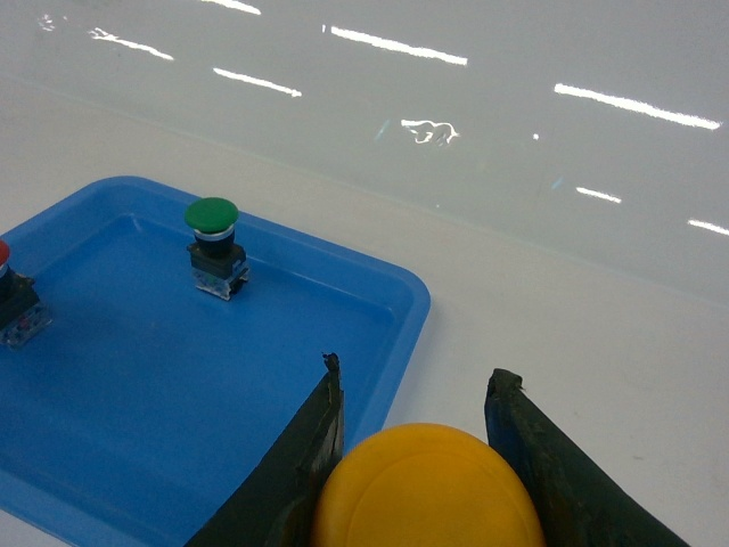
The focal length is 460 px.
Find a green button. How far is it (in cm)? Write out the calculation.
Pixel: (211, 215)
Endpoints: (185, 215), (238, 215)
Size in pixels = 238 − 185 = 53 px
Actual size ≈ 3.7 cm
Distance from the camera = focal length × actual size / size in pixels = 460 × 3.7 / 53 = 32.1 cm
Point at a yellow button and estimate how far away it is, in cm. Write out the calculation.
Pixel: (424, 484)
Endpoints: (325, 485), (522, 485)
Size in pixels = 522 − 325 = 197 px
Actual size ≈ 3.1 cm
Distance from the camera = focal length × actual size / size in pixels = 460 × 3.1 / 197 = 7.2 cm
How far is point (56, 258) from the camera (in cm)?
38.0
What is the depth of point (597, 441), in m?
0.325
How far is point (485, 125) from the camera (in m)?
0.472
